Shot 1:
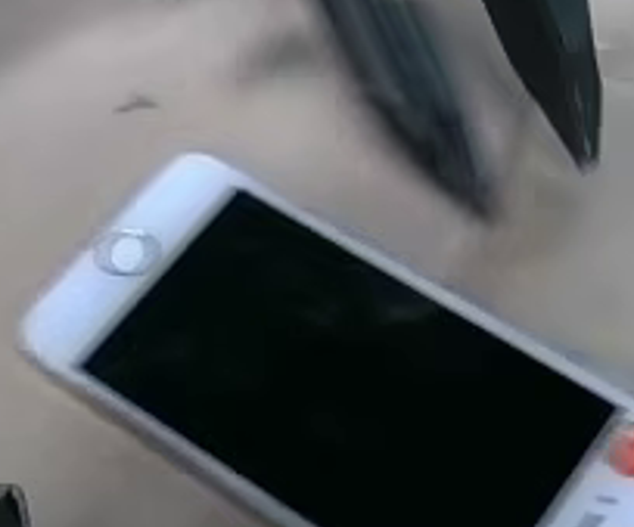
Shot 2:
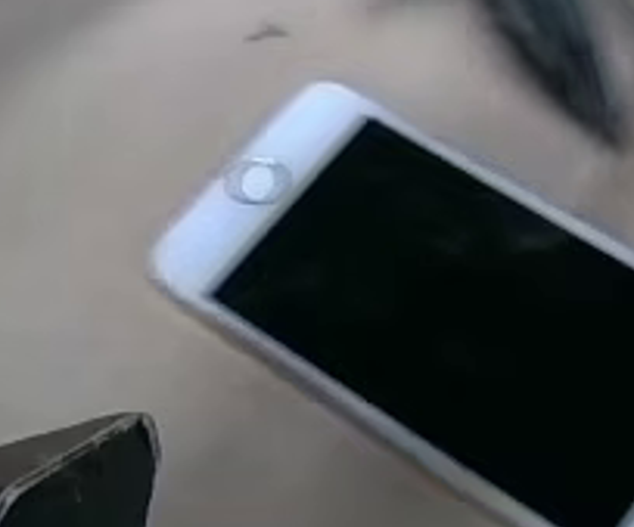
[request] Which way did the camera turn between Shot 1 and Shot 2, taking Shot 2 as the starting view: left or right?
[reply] right
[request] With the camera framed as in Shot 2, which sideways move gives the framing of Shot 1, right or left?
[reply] right
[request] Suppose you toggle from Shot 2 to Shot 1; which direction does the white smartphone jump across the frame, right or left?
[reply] left
